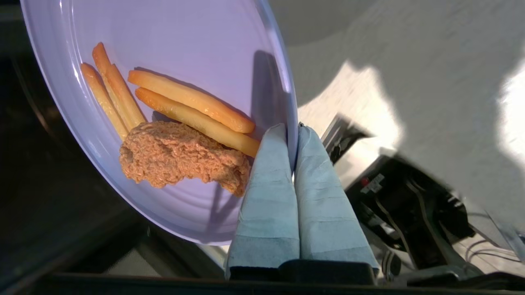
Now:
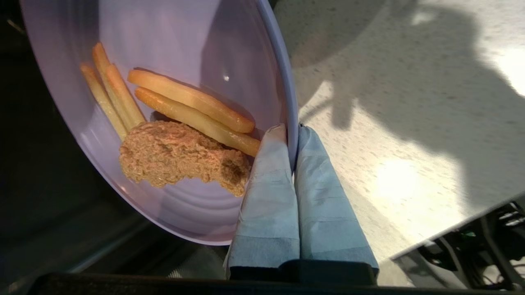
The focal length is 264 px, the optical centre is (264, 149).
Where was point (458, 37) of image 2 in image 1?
hidden
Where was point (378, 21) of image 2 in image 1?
hidden
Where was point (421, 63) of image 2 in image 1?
hidden
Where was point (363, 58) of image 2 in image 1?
hidden
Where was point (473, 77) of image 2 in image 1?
hidden
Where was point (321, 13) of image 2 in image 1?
hidden
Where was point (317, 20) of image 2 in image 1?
hidden
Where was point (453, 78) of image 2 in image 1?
hidden
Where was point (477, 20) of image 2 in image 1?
hidden
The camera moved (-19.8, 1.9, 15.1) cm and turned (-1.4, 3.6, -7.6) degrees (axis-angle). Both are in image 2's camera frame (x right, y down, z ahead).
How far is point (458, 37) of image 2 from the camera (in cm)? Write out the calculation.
Match in image 1: hidden, so can't triangulate
Estimated depth ≈ 17.9 cm
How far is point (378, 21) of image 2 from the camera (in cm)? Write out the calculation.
Match in image 1: hidden, so can't triangulate
Estimated depth ≈ 20.1 cm
